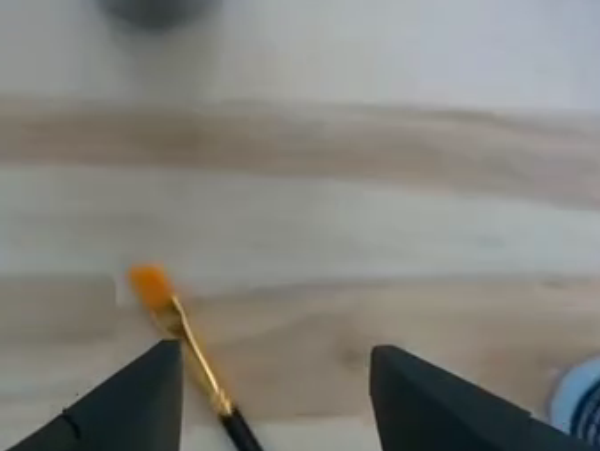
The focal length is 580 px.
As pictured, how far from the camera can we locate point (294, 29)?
0.472 feet

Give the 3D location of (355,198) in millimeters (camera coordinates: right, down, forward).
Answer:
(14, -7, 155)

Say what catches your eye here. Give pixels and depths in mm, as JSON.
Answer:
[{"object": "thin dark-handled brush", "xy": [207, 377], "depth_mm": 153}]

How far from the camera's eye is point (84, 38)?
133 millimetres

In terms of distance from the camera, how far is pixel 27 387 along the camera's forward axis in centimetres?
14.3

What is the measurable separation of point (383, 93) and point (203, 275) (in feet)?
0.213

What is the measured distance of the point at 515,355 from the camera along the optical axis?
0.174 meters

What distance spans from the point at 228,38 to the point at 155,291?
0.065m

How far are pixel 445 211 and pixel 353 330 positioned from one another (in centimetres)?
4.1

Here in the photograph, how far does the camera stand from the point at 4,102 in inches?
5.15

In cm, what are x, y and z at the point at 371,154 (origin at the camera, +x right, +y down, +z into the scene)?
(1.8, -1.8, 15.4)

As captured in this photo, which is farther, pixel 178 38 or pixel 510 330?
pixel 510 330

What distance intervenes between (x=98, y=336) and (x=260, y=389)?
0.153 ft

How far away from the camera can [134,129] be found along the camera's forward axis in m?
0.139

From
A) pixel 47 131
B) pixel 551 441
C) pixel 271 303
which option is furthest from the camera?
pixel 271 303

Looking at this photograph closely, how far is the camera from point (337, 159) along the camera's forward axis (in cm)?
15.2

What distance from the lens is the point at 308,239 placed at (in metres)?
0.154

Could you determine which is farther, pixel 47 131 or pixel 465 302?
pixel 465 302
